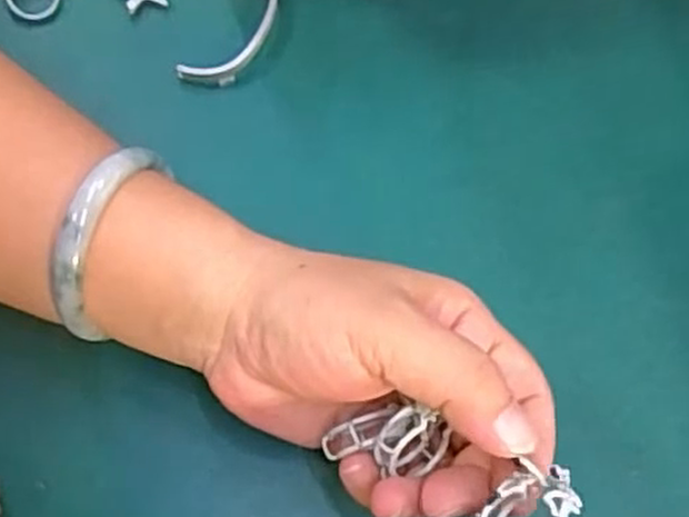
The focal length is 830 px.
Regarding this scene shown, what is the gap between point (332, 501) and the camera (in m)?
0.31

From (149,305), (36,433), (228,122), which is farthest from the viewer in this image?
(228,122)

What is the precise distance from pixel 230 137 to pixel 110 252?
0.11m

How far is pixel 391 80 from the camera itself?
0.38 metres

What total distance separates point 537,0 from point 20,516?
0.31m

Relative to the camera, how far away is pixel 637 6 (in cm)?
40.6

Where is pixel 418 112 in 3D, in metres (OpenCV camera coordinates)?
(0.030, -0.060, 0.374)

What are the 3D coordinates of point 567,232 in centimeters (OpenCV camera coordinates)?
(9.2, -0.9, 36.1)

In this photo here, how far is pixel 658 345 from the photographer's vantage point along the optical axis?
1.138 ft

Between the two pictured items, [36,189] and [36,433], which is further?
[36,433]

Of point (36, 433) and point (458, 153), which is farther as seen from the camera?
point (458, 153)

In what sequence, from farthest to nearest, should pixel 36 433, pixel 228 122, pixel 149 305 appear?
1. pixel 228 122
2. pixel 36 433
3. pixel 149 305

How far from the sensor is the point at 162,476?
11.77 inches

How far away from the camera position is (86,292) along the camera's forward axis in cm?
26.9

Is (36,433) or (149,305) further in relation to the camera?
(36,433)

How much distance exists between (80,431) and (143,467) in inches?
1.09

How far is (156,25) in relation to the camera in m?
0.37

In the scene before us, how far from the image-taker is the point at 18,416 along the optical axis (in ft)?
0.98

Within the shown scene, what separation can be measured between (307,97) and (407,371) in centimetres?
17.7

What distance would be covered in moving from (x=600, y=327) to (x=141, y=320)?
188mm

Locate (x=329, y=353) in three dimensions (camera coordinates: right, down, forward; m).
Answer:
(-0.005, 0.027, 0.234)

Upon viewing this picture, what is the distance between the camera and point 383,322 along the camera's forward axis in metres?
0.23

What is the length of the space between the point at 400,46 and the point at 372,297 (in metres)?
0.18
